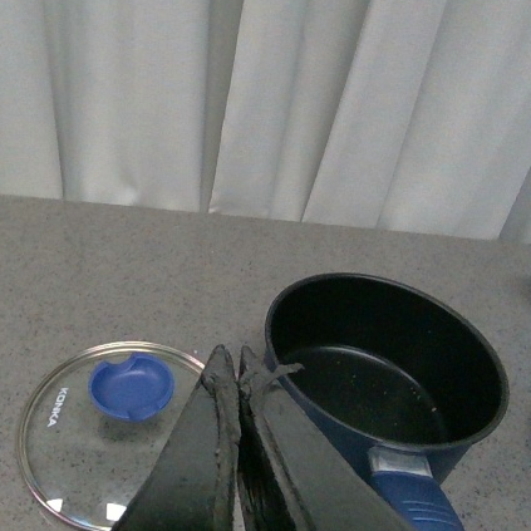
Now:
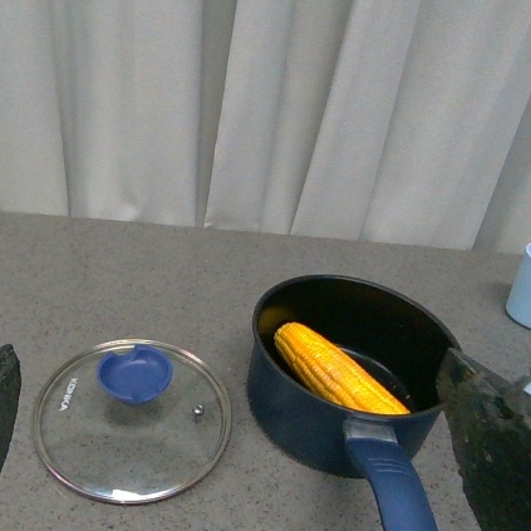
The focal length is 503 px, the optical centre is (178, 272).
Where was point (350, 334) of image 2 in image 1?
[371, 338]
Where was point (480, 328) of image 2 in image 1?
[509, 329]
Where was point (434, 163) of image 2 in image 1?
[463, 146]
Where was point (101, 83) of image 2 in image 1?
[97, 54]
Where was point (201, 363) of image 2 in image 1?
[206, 369]
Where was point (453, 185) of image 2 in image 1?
[482, 170]
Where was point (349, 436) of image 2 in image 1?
[377, 468]
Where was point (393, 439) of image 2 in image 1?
[427, 473]
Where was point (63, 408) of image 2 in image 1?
[52, 423]
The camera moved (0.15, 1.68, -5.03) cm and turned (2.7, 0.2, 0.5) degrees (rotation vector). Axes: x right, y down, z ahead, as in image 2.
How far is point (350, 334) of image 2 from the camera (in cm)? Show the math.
In image 1: (371, 338)
Lens distortion: small
Without the rotation = (371, 338) rotated by (-2.7, -0.2, -0.5) degrees = (371, 360)
Parallax in y = 360 - 334 = 26 px
Pixels from centre = 360 - 272 = 88 px
Depth = (focal length * move down - pixels from centre * move ahead) / parallax = (503 * 1.68 - 88 * (-5.03)) / 26 = (845.04 - (-442.64)) / 26 = 1287.68 / 26 = 49.5 cm
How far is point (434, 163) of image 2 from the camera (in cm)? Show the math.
In image 1: (463, 146)
Lens distortion: small
Without the rotation = (463, 146) rotated by (-2.7, -0.2, -0.5) degrees = (457, 169)
Parallax in x = 457 - 434 = 23 px
Pixels from centre = 457 - 178 = 279 px
Depth = (focal length * move right - pixels from centre * move ahead) / parallax = (503 * 0.15 - 279 * (-5.03)) / 23 = (75.45 - (-1403.37)) / 23 = 1478.82 / 23 = 64.3 cm
